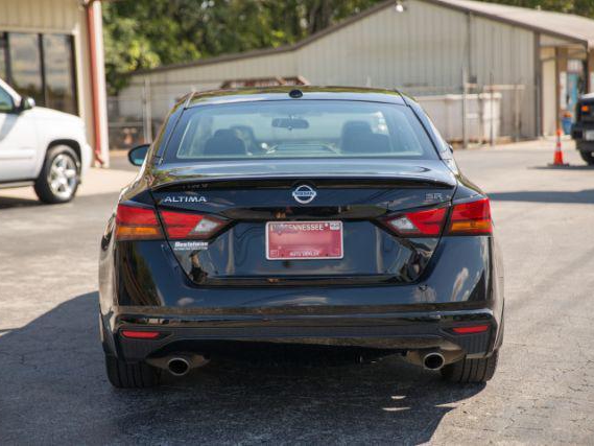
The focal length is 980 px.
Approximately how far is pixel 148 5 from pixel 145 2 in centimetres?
18

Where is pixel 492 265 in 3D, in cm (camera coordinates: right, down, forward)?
(83, 18, 418)

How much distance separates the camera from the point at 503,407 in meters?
4.42

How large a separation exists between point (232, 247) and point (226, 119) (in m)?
1.21

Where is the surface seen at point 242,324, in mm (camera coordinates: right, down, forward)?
(-218, 407, 3937)

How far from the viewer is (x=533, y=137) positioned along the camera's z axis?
103 feet

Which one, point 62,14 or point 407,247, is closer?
point 407,247

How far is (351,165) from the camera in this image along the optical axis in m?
4.21

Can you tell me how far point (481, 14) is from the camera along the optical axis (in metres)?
32.5

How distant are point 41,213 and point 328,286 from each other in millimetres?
9728

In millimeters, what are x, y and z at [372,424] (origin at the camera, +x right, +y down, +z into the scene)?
(321, 861, 4195)

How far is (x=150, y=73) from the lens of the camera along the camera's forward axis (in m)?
37.8

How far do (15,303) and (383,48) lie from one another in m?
29.7

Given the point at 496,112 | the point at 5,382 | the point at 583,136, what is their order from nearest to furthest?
the point at 5,382, the point at 583,136, the point at 496,112

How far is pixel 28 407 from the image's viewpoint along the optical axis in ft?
14.9

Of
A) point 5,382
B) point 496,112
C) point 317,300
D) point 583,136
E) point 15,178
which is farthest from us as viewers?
point 496,112

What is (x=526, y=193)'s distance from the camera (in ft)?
46.6

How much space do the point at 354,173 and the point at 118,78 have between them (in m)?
34.9

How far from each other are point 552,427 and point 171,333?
1644mm

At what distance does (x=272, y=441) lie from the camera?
13.1 ft

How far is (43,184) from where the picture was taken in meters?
13.9

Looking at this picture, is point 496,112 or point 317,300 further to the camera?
point 496,112
